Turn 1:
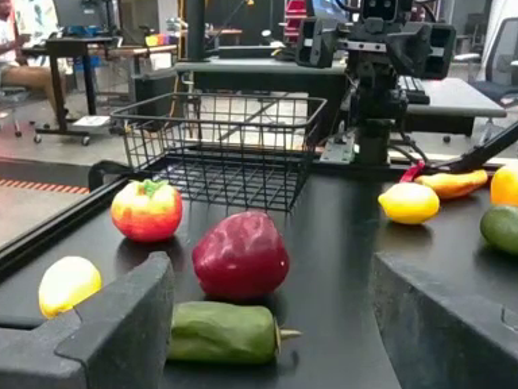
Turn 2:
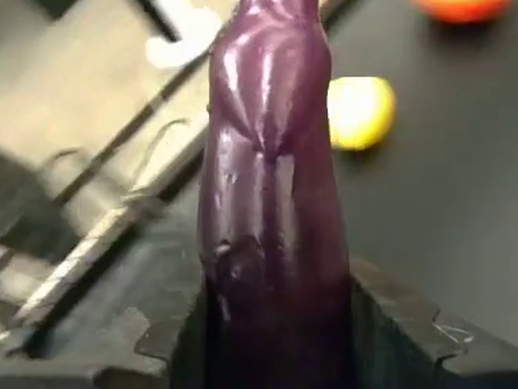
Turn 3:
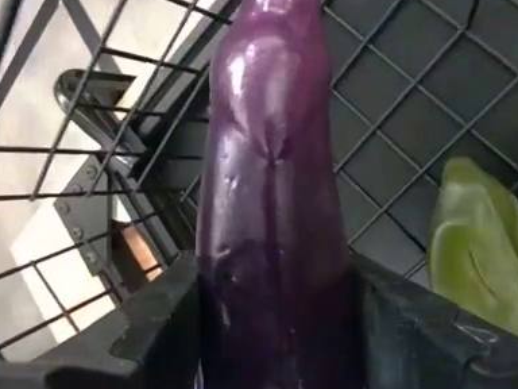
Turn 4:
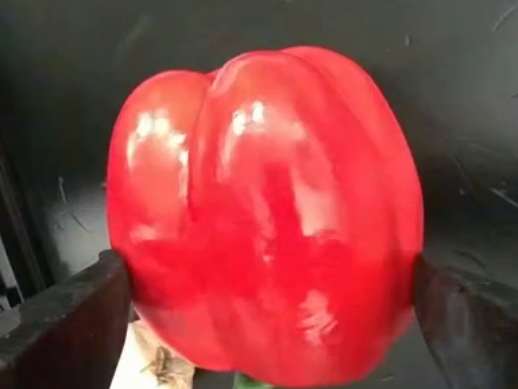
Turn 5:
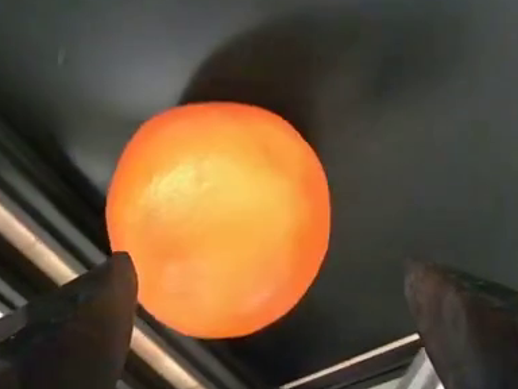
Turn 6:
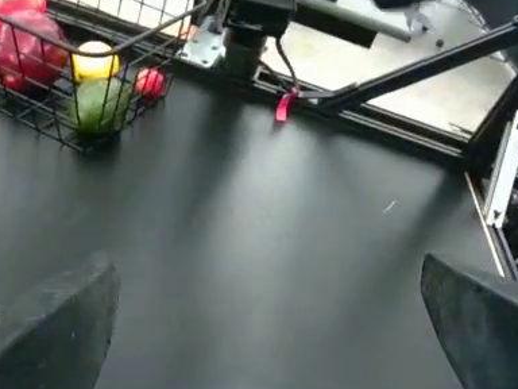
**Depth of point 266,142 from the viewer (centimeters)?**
54

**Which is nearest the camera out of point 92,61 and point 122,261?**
point 122,261

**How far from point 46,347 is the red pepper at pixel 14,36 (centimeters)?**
43

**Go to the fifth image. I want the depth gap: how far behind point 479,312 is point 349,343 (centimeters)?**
14

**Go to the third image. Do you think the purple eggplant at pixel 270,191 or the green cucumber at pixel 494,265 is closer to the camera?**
purple eggplant

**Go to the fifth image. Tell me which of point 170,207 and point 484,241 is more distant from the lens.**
point 484,241

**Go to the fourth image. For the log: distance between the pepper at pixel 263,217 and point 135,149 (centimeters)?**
3

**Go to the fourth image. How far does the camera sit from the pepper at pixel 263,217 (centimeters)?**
9

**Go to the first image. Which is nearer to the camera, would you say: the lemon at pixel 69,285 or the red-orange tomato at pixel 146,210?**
lemon

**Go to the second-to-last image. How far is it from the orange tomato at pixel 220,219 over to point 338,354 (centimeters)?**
14

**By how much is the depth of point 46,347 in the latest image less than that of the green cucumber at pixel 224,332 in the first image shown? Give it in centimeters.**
24

